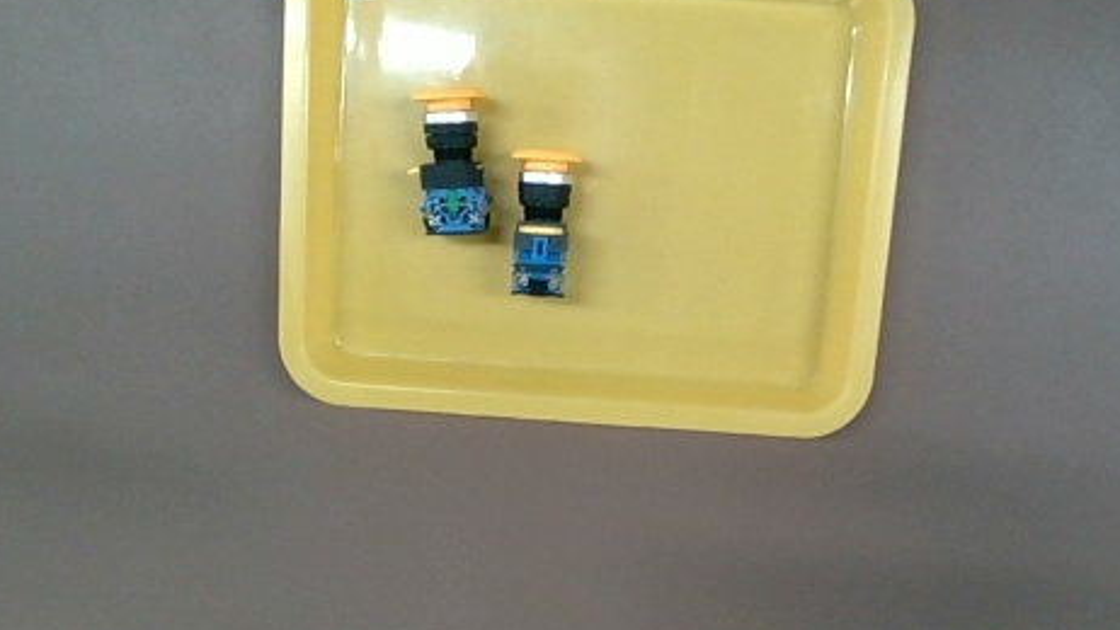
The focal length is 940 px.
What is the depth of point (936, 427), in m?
0.557
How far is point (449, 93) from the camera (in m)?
0.508
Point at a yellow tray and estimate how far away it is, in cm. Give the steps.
Position in the image: (723, 78)
Endpoints: (284, 153), (894, 195)
Size in pixels = √((894 − 284)² + (195 − 153)²) = 611 px
Physical size ≈ 33.3 cm
Depth = focal length × physical size / size in pixels = 940 × 33.3 / 611 = 51.2 cm
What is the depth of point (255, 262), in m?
0.544
